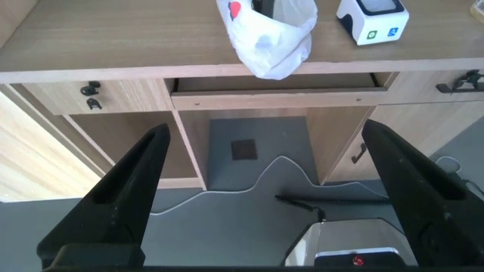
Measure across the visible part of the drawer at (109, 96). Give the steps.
Physical size ≈ 28.7 cm
Edges: (37, 99), (167, 94)
Size in pixels = √((167 - 37)² + (99 - 94)²) = 130 px
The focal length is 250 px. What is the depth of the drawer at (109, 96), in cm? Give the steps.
Distance = focal length · physical size / size in pixels = 250 · 28.7 / 130 = 55.2 cm
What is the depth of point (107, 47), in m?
0.499
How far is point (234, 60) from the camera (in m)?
0.477
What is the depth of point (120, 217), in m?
0.081
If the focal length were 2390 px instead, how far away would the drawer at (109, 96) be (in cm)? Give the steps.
Distance = focal length · physical size / size in pixels = 2390 · 28.7 / 130 = 527.6 cm
